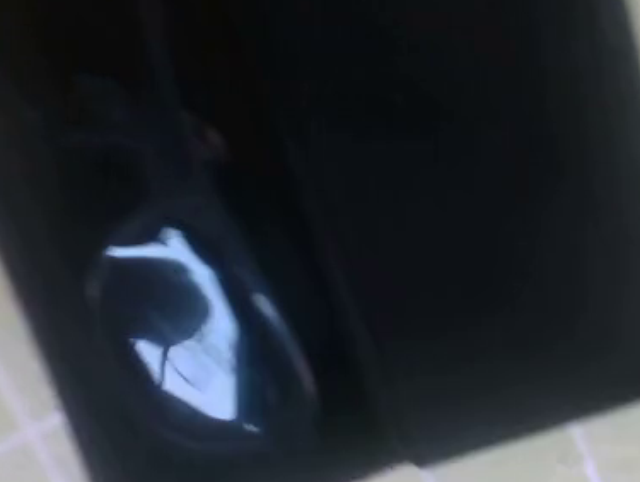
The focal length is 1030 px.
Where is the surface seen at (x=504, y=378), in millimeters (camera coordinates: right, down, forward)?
(40, 30, 220)

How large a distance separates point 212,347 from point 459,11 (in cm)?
8.5

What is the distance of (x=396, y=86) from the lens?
20.4cm

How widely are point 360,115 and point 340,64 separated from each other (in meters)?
0.01

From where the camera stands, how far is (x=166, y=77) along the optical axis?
208 millimetres

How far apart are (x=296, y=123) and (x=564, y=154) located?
5.4cm

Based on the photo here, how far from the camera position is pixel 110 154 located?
20.9 centimetres

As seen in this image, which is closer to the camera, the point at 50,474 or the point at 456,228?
the point at 456,228

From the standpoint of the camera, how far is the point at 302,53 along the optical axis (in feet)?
0.67

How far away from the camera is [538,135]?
0.21 meters

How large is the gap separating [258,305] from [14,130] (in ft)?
0.19

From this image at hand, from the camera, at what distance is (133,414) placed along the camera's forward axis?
0.22 m

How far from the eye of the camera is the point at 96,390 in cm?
21.5

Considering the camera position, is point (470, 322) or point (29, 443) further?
point (29, 443)

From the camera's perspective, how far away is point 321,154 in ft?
0.69

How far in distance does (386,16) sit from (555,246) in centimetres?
5.8

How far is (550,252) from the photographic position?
0.697 feet

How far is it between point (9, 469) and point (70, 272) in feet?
0.22

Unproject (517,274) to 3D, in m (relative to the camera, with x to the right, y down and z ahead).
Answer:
(0.041, 0.007, 0.214)

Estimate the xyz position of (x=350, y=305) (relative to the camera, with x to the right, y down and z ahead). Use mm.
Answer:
(6, 14, 218)
